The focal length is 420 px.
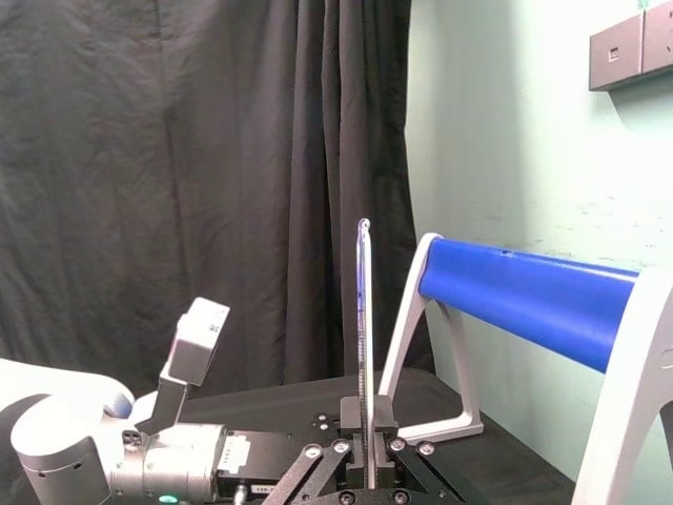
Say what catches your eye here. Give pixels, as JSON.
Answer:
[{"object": "thermometer", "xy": [365, 317]}]

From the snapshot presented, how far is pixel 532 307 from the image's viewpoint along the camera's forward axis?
13.09 inches

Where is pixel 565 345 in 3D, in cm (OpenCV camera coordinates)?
(16.3, 6.3, 29.8)

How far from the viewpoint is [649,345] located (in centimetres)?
23.8

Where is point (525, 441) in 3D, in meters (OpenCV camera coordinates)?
(0.414, 0.409, 0.921)

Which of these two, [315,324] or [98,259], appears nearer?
[315,324]

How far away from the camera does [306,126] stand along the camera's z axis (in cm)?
100.3

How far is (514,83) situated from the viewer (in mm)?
855

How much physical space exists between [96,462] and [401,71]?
98.0cm

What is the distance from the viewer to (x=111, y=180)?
1.170 metres

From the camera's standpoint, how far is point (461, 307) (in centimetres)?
42.3

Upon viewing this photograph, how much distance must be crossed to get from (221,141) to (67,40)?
0.510 metres

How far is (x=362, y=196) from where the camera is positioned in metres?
0.923

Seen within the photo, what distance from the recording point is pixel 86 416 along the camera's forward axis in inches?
12.43

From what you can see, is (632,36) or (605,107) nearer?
(632,36)

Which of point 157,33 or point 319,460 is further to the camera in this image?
point 157,33

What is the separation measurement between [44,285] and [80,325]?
0.157 metres

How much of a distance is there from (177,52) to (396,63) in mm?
600
